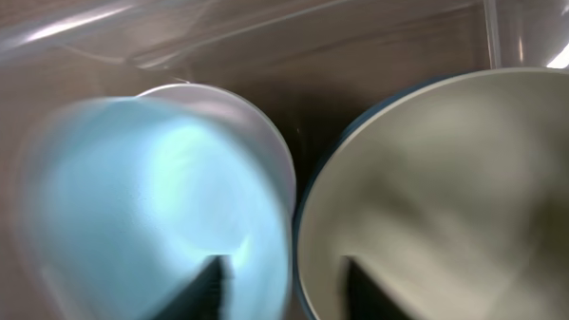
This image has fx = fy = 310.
### What is the distance between the camera and the surface at column 491, row 15 in centimetres? Answer in a sentence.
That's 20.1 centimeters.

### What is the distance between the camera and the surface at column 309, row 218 in centimetres? Answer in a sentence.
That's 17.9 centimeters.

### What is the distance between the camera and the surface at column 137, row 65 in centimetres? Answer in a sentence.
That's 22.7 centimeters.

### What is the distance between the camera and the surface at column 149, row 54 in centimetres? Answer in a sentence.
That's 22.4 centimeters.

### What is the distance between the camera and the surface at column 39, row 83 in centimetres? Answer in a sentence.
That's 23.8 centimeters.

### What is the distance between the camera and the surface at column 34, row 88 in centimetres? Answer in a sentence.
That's 23.9 centimeters.

### Measure the straight-line distance from the surface at column 34, row 88 to the surface at column 39, row 83. (in centimetres) Tell me briefly.
~0.6 centimeters

### what depth is the surface at column 272, row 6 at
(in centimetres) Tell me briefly.
Around 21.0 centimeters.

